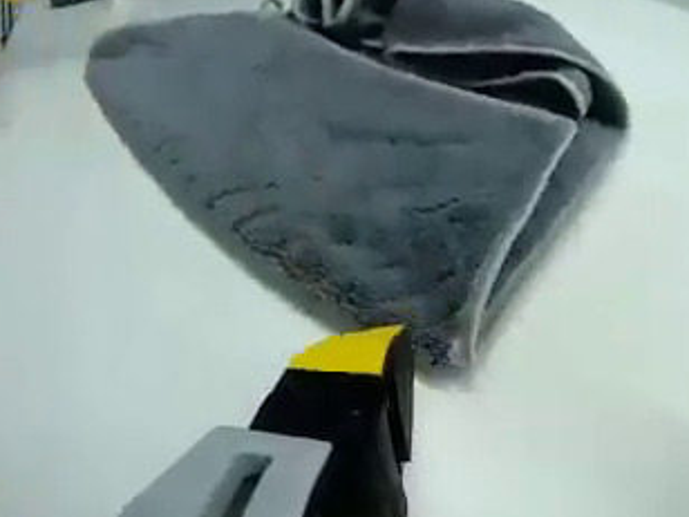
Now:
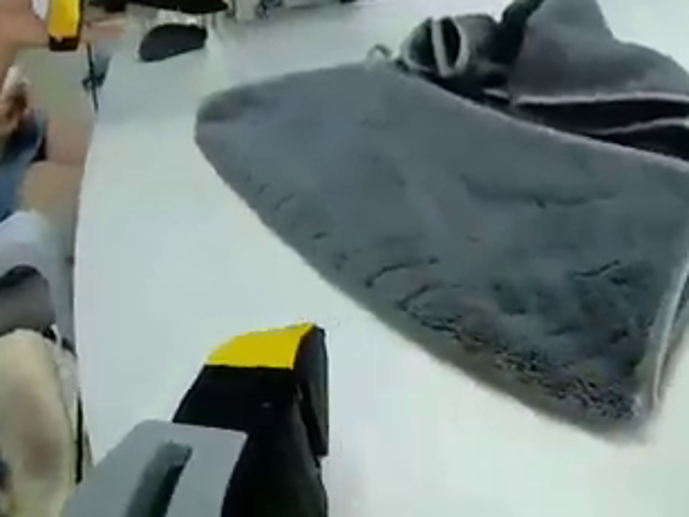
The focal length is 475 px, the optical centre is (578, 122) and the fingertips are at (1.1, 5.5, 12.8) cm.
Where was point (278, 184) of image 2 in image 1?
[150, 116]
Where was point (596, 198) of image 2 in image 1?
[450, 142]
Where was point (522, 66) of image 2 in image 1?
[399, 14]
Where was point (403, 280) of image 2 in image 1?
[240, 204]
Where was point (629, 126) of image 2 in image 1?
[500, 79]
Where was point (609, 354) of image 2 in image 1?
[432, 294]
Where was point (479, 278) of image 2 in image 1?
[317, 209]
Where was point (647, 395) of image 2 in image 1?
[465, 341]
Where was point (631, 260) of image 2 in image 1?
[472, 200]
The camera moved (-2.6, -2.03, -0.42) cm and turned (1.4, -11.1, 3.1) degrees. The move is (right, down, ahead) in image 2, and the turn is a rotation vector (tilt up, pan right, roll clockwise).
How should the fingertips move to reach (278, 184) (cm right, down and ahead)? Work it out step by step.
Same point in image 1: (150, 116)
Lens distortion: too large to triangulate
Estimated depth: about 21.9 cm
Right of the camera: about -16.3 cm
Down from the camera: about 3.4 cm
Offset = (right, down, depth) - fingertips = (-16.3, 3.4, 21.9) - (1.1, 5.5, 12.8) = (-17.4, -2.1, 9.1) cm
Between the fingers? no
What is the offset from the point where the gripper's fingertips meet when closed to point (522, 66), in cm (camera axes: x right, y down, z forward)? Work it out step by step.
Same point in image 1: (399, 14)
Lens distortion: too large to triangulate
Estimated depth: about 31.5 cm
Right of the camera = (x - centre x) * depth / focal length = (522 - 578) * 31.5 / 475 = -3.7 cm
Down from the camera = (y - centre y) * depth / focal length = (66 - 122) * 31.5 / 475 = -3.7 cm
Offset = (right, down, depth) - fingertips = (-3.7, -3.7, 31.5) - (1.1, 5.5, 12.8) = (-4.8, -9.2, 18.7) cm
Between the fingers? no
